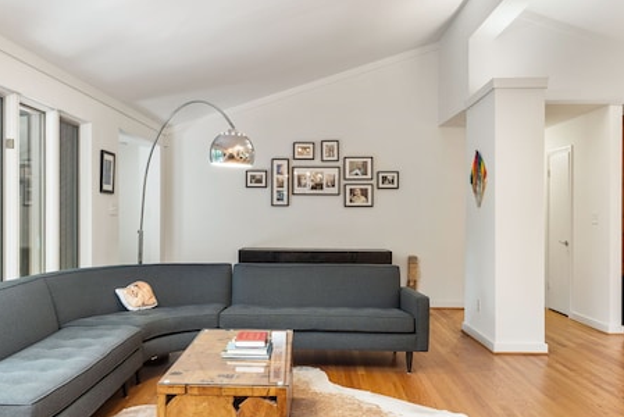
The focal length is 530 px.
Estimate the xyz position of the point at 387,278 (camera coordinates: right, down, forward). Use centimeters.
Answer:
(67, 63, 473)

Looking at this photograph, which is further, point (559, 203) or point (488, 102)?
point (559, 203)

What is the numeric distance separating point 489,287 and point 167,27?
3.68 meters

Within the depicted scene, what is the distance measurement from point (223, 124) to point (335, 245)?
2346mm

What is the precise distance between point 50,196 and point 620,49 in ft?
19.8

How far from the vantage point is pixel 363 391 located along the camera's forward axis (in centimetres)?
358

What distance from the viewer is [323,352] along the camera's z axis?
4.74m

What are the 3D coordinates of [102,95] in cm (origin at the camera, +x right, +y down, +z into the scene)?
(-214, -115, 537)

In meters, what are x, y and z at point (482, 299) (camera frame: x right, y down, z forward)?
(1.70, 0.91, 5.23)

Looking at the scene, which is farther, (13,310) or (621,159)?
(621,159)

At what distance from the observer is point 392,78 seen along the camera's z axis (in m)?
7.41

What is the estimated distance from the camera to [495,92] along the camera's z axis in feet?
16.2

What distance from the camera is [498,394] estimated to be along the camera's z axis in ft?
11.9

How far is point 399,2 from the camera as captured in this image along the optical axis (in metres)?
5.39

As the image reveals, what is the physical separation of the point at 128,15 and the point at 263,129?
368 cm

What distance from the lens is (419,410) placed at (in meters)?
3.21

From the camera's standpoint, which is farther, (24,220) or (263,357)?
(24,220)

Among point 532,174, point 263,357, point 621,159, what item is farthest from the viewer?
point 621,159

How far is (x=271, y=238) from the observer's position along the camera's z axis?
743cm

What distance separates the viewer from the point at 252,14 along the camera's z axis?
14.8ft

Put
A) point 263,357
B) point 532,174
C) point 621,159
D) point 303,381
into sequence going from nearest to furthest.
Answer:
1. point 263,357
2. point 303,381
3. point 532,174
4. point 621,159

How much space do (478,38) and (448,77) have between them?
3.28ft

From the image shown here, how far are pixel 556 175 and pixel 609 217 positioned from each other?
4.34 feet
